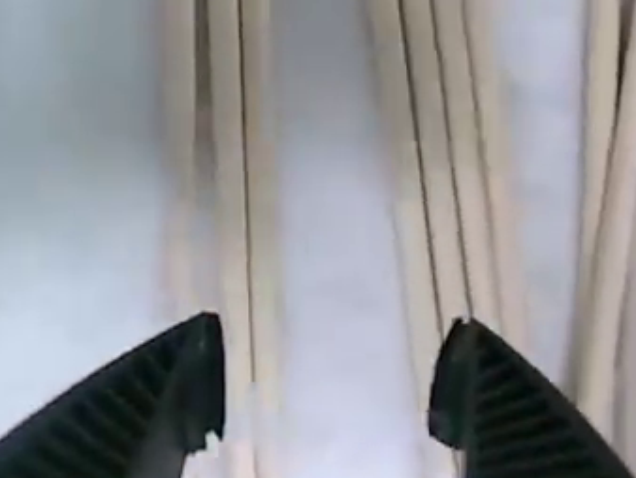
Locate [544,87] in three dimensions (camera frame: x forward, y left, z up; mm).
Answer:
(181, -48, 32)

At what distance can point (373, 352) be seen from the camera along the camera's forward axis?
17.9cm

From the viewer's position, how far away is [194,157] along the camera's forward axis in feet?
0.53

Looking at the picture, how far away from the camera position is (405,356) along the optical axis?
0.596 feet

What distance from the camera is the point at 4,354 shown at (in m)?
0.16

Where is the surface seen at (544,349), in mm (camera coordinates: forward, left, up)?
(190, -49, -24)

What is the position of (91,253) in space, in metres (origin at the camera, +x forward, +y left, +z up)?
(0.160, 0.043, -0.003)

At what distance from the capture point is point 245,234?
168 mm

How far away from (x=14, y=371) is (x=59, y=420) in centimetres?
6.2

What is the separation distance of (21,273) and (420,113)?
8.5cm

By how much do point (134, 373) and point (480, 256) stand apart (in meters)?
0.09

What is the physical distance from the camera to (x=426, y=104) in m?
0.17

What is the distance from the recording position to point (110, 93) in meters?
0.16

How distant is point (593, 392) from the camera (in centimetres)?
19.2

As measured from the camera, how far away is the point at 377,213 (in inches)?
6.88

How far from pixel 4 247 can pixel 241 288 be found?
0.151 feet

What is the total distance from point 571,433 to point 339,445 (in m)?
0.08

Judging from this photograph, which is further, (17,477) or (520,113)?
(520,113)

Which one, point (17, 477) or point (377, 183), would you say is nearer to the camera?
point (17, 477)

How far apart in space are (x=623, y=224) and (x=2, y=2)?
0.438ft

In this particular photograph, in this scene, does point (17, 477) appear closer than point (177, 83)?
Yes
